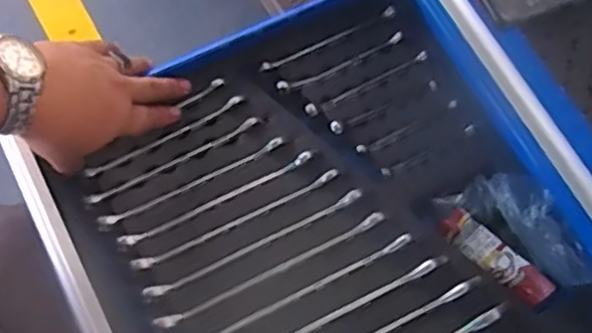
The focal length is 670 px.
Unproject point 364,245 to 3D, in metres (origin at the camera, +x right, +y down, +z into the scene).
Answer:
(0.056, 0.066, 0.566)

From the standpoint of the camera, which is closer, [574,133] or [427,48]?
[574,133]

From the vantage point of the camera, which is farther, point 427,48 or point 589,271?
point 427,48

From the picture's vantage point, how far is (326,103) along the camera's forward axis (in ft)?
2.02

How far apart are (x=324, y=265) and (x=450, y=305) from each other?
105 millimetres

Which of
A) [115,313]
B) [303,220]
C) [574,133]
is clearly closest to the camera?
[574,133]

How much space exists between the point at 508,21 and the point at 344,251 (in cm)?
21.6

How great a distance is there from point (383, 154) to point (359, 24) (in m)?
0.13

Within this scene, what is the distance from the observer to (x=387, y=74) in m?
0.63

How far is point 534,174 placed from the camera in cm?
58.7

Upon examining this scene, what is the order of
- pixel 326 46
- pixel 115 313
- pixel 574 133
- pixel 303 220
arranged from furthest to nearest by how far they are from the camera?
pixel 326 46 → pixel 303 220 → pixel 115 313 → pixel 574 133

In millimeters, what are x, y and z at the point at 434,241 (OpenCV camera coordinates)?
(113, 63, 567)

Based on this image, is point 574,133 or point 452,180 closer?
point 574,133

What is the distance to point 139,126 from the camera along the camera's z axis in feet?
1.77

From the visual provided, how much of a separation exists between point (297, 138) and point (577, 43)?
0.23 m

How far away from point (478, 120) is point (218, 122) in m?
0.23

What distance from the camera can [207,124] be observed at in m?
0.59

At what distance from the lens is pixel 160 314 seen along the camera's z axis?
52.4 centimetres

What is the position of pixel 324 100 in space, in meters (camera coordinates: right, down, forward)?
(0.024, -0.059, 0.615)

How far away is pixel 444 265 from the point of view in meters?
0.56

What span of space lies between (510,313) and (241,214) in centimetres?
22.9

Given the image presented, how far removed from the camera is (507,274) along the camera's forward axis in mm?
577

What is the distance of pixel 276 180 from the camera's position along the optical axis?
57.9 cm
